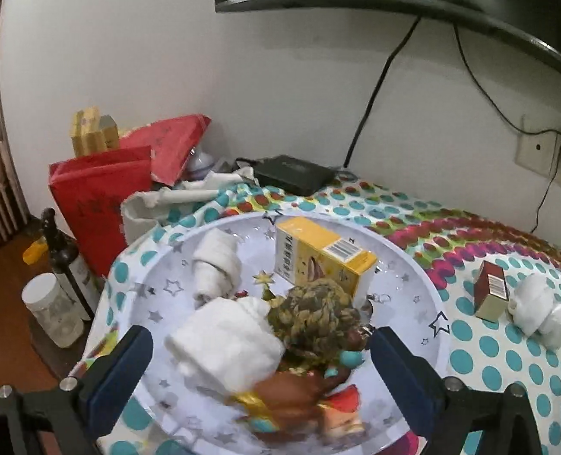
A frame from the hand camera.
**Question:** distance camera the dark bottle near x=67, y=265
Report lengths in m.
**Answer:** Around 0.290 m.

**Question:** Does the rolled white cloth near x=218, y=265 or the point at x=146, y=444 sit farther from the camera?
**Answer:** Looks like the rolled white cloth near x=218, y=265.

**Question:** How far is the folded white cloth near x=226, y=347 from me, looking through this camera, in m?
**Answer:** It's 0.134 m away.

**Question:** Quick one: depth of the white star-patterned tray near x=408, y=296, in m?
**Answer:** Roughly 0.213 m from the viewpoint.

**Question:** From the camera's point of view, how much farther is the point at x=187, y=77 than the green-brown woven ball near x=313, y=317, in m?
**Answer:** 0.332 m behind.

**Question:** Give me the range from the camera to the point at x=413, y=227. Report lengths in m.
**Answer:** The depth is 0.334 m.

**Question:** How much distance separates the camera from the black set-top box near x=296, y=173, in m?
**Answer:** I'd estimate 0.419 m.

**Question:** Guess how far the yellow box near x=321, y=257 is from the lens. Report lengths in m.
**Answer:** Looks like 0.198 m.

